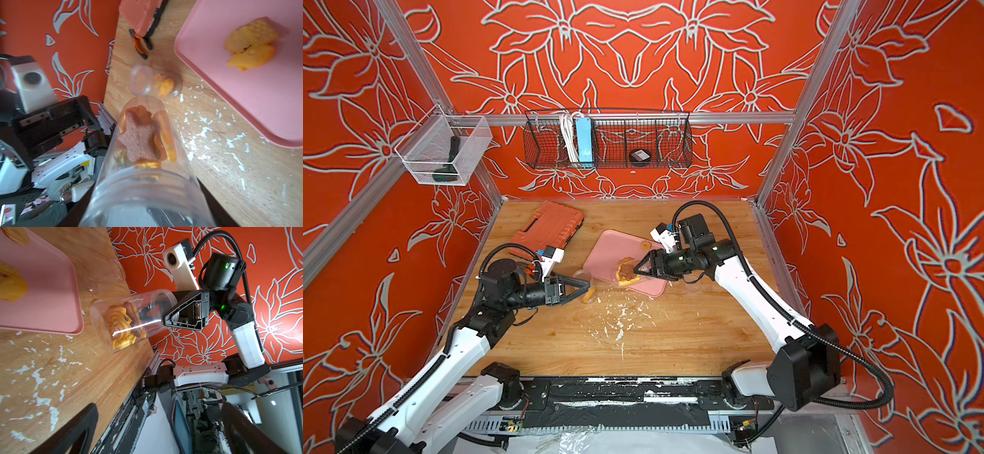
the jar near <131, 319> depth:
17.6 centimeters
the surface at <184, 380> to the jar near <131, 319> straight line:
38.2 centimeters
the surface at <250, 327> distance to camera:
30.8 centimeters
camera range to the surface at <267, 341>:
65.7 centimeters
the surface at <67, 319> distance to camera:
32.3 centimeters
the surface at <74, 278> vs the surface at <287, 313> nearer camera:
the surface at <74, 278>
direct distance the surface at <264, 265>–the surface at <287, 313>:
25.6 centimeters
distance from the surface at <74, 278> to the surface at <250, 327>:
49.5 centimeters
